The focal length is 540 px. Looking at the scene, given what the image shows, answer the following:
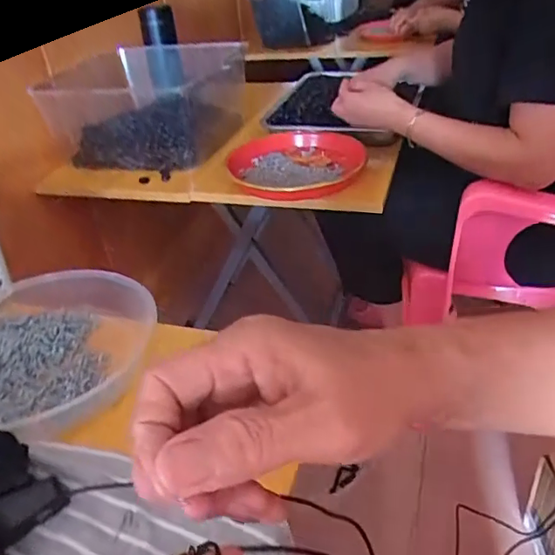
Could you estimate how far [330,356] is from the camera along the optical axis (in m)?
0.202

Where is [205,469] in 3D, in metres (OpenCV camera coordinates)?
(-0.024, 0.063, 0.177)

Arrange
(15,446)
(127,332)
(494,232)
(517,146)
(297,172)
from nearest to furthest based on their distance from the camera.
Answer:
(15,446) < (127,332) < (517,146) < (494,232) < (297,172)

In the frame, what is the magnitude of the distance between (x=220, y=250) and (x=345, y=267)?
0.814 feet

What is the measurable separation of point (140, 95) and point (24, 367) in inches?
30.46

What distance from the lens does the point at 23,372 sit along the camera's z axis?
20.54 inches

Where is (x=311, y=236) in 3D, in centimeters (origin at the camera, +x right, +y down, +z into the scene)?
(7.4, -8.7, 115.1)

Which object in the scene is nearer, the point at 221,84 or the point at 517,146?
the point at 517,146

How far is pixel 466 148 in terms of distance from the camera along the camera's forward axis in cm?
72.7

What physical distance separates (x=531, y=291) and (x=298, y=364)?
0.794 meters

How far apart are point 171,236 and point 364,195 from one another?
0.440m

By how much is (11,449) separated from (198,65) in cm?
90.1

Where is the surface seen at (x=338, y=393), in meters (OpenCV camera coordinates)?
(0.022, 0.042, 0.196)

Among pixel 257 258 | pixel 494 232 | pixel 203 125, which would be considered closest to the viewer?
pixel 494 232

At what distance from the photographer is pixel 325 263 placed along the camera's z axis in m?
1.224

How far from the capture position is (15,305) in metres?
0.639

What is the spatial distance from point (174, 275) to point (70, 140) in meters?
0.331

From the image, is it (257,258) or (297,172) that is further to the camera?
(257,258)

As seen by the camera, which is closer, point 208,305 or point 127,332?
point 127,332

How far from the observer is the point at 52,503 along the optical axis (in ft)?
1.280

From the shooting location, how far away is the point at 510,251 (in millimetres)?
822

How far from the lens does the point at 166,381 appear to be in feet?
0.641

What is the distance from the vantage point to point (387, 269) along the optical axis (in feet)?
3.184
